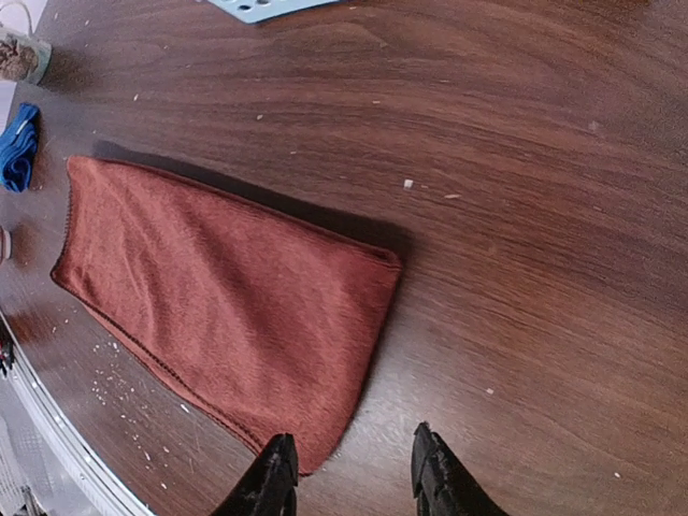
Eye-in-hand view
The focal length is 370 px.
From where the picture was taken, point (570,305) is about 0.15 m away.
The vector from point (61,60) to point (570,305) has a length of 0.65 m.
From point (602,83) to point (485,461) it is 0.21 m.
